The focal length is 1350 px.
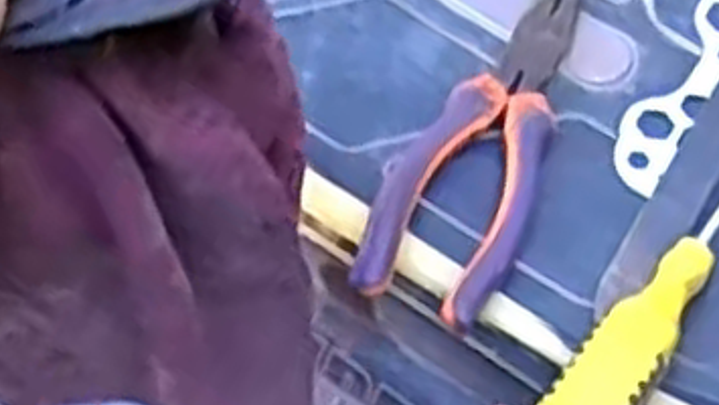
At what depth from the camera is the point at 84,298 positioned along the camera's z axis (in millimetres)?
442

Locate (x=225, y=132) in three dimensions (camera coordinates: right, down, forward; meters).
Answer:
(-0.041, -0.022, 0.426)

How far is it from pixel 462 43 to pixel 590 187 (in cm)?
8.3

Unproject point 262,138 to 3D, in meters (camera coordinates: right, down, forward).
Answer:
(-0.031, -0.020, 0.434)

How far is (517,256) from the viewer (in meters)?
0.51

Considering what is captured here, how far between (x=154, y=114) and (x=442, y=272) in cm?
14.4

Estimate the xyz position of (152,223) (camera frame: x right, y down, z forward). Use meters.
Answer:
(-0.062, 0.007, 0.416)

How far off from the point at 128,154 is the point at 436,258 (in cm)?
14.6

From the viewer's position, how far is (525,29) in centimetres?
54.6

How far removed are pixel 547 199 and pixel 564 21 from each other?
0.256 feet

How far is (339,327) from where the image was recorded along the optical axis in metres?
0.55

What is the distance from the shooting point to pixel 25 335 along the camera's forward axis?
0.47 meters

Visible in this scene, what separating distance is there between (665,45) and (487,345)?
15.7 cm

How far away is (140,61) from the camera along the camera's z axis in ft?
1.33

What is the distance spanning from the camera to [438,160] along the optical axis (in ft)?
1.68

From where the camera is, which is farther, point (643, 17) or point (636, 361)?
point (643, 17)

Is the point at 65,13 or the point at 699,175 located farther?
the point at 699,175

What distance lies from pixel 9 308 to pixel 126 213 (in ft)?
0.25

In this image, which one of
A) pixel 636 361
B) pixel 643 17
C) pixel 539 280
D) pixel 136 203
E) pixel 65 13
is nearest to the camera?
pixel 65 13

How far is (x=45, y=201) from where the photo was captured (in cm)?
41.4

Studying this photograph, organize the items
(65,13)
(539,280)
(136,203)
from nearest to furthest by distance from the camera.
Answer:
1. (65,13)
2. (136,203)
3. (539,280)

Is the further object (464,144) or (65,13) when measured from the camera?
(464,144)

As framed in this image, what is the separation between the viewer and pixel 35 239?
424mm
